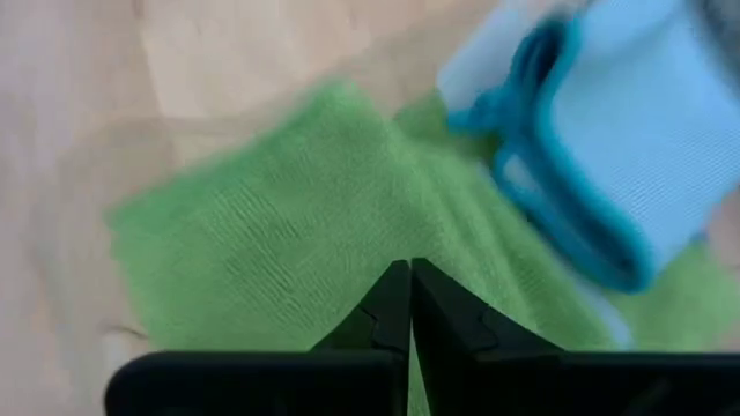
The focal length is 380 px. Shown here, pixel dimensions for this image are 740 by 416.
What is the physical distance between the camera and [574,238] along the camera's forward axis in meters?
0.132

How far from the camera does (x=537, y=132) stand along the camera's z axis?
128 mm

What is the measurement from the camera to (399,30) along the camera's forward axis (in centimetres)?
24.2

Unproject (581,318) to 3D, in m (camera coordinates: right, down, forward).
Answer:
(0.076, 0.039, 0.135)

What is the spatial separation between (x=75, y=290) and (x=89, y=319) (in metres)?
0.018

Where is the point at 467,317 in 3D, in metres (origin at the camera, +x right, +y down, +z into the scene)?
(0.018, 0.020, 0.069)

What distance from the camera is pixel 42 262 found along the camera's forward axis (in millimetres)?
206

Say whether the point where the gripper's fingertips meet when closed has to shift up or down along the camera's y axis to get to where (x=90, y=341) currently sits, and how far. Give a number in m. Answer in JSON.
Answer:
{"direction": "down", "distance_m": 0.051}

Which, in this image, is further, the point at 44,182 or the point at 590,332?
the point at 44,182

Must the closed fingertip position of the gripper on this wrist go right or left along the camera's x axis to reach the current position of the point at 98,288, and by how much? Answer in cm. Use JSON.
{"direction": "left", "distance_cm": 15.9}

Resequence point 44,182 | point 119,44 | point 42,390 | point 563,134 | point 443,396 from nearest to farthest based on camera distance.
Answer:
point 443,396 < point 563,134 < point 42,390 < point 44,182 < point 119,44

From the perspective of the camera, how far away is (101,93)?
0.233 metres

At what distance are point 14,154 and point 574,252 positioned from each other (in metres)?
0.305

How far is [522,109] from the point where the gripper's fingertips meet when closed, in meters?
0.072

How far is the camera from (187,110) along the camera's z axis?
0.750 ft

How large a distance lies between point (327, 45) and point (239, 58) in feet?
0.186

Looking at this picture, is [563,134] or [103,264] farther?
[103,264]

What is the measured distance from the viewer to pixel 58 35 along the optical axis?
24.5 cm

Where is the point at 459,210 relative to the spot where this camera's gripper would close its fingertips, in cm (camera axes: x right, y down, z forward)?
(2.1, -1.8, 2.6)

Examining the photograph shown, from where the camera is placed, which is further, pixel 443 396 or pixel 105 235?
pixel 105 235

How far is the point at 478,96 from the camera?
0.142 metres

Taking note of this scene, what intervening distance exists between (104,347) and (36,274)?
5.9 centimetres

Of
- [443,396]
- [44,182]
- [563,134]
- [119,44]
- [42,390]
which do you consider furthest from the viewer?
[119,44]

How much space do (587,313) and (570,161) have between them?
57 mm

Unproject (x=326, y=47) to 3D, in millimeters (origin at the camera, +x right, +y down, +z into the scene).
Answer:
(-29, -104, 239)

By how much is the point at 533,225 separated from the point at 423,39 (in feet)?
0.514

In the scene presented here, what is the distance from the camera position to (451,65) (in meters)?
0.144
